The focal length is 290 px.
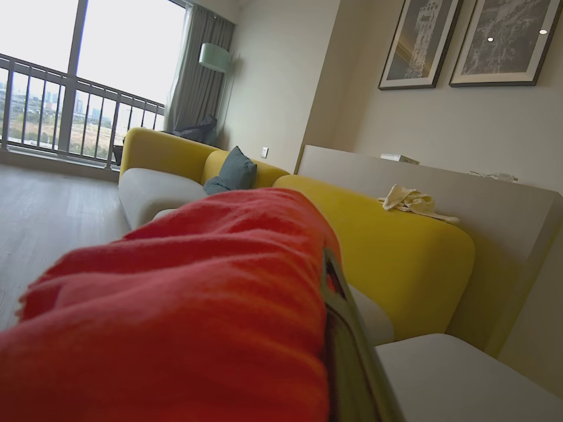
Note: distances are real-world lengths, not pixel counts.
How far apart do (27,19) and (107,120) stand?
100.9cm

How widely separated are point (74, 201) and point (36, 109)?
1.300 metres

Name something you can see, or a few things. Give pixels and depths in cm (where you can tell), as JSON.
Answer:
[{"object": "yellow sofa", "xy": [403, 245], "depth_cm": 94.1}, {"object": "plain red shorts", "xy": [180, 305]}]

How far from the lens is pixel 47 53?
2785mm

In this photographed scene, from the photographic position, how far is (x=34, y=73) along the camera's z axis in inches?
109.63

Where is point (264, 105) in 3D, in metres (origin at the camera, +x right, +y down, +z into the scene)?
(-0.143, -0.921, 2.580)

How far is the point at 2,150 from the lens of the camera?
8.979 feet

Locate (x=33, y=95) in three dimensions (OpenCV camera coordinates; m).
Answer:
(-2.290, -1.072, 2.828)

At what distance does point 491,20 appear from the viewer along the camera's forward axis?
1323 mm

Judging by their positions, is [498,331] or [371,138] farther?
[371,138]

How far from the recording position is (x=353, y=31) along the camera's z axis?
6.735ft

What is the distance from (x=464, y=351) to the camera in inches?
29.04

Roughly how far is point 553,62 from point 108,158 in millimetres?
3678

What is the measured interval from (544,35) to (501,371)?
137.9 cm

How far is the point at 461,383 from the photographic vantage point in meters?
0.595

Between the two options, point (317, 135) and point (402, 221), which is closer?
point (402, 221)

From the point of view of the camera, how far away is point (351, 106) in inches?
82.20

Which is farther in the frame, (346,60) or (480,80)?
(346,60)
